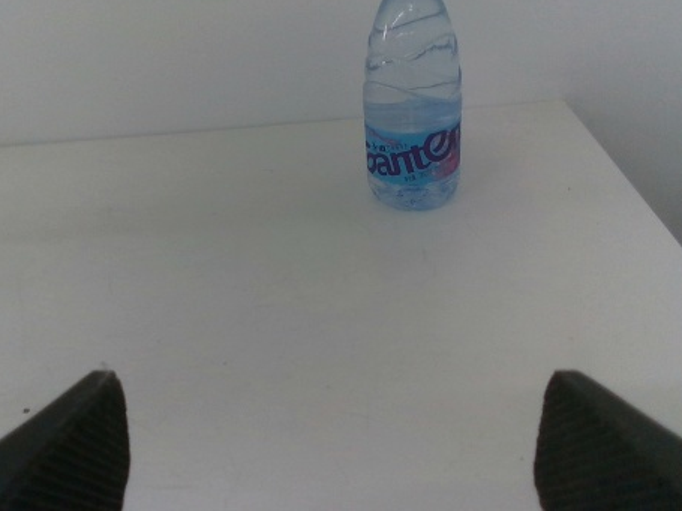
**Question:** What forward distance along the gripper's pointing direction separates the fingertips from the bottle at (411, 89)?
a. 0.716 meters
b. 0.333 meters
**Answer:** b. 0.333 meters

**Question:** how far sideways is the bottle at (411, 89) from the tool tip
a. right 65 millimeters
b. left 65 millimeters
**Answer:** a. right 65 millimeters

